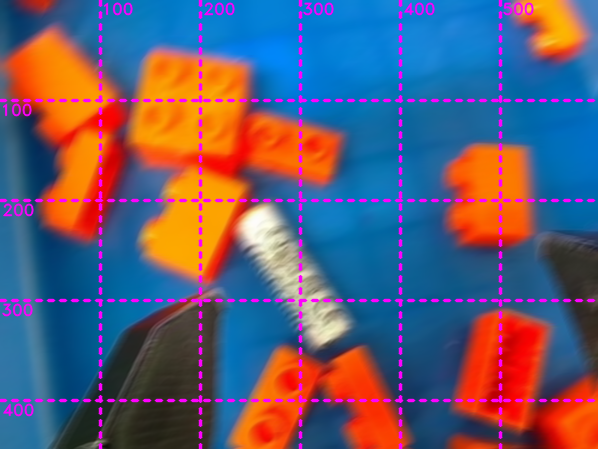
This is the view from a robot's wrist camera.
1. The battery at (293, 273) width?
approx. 1.3 centimetres
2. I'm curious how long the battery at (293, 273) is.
approx. 4.6 centimetres
